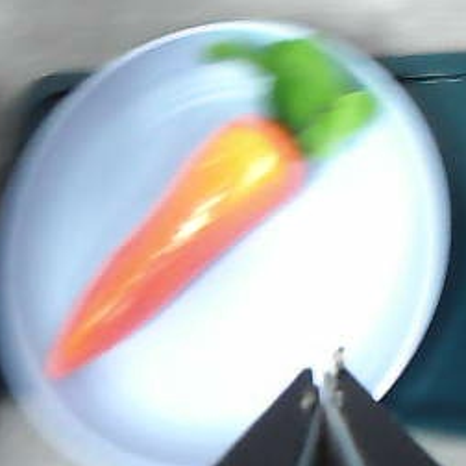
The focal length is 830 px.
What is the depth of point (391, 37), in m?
0.367
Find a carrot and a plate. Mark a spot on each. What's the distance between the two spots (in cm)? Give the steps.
Carrot: pixel (245, 171), depth: about 32.5 cm
Plate: pixel (343, 267), depth: about 34.1 cm
Offset in the image plane: about 5.5 cm
Depth offset = 34.1 - 32.5 = 1.6 cm
Distance = sqrt(offset in the image plane^2 + depth offset^2) = sqrt(5.5^2 + 1.6^2) = 5.7 cm
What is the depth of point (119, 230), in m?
0.372
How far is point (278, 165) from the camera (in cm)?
32.7
